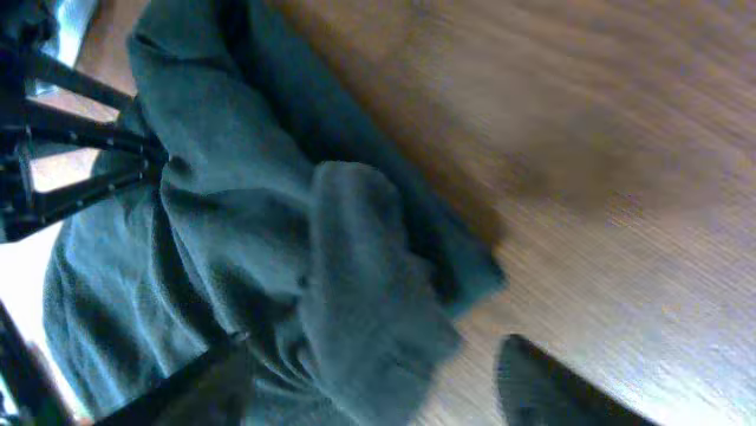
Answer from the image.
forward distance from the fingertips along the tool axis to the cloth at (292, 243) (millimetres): 55
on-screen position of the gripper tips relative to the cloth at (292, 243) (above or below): below
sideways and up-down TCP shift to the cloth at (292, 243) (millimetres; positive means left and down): [31, 0]
